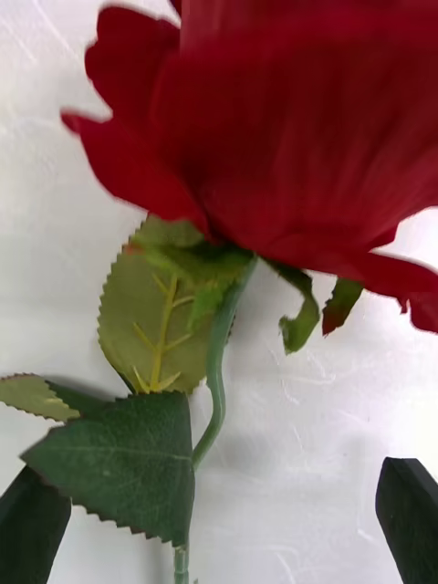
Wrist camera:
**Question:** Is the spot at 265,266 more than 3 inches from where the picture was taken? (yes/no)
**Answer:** Yes

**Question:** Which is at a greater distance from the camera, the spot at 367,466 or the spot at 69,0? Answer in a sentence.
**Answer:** Comparing how far the spot at 367,466 and the spot at 69,0 are from the camera, the farther is the spot at 367,466.

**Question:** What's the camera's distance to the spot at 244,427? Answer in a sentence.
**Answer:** The estimated depth of the spot at 244,427 from the camera is 5.1 inches.

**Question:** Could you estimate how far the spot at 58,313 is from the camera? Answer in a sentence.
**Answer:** From the lens, the spot at 58,313 is about 4.4 inches away.

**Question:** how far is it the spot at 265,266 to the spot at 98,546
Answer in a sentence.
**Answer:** A string stretched from the spot at 265,266 to the spot at 98,546 would measure 4.7 inches.

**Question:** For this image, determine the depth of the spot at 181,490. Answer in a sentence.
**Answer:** The spot at 181,490 appears at a camera distance of 3.0 inches.

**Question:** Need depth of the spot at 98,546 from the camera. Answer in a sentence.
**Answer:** The spot at 98,546 has a depth from the camera of 5.2 inches.

